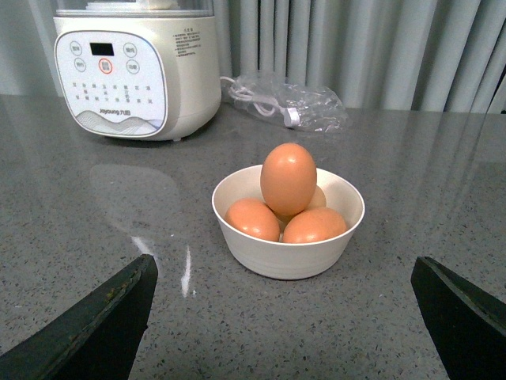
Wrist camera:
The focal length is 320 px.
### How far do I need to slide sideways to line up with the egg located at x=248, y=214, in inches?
0.5 inches to the left

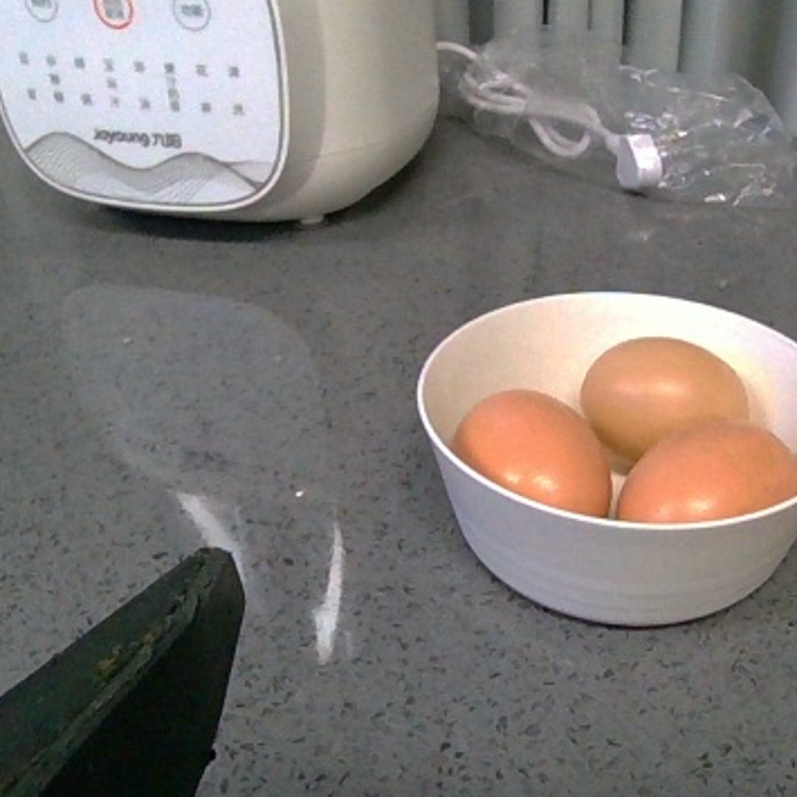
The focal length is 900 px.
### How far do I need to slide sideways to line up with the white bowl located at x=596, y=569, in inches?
0.4 inches to the right

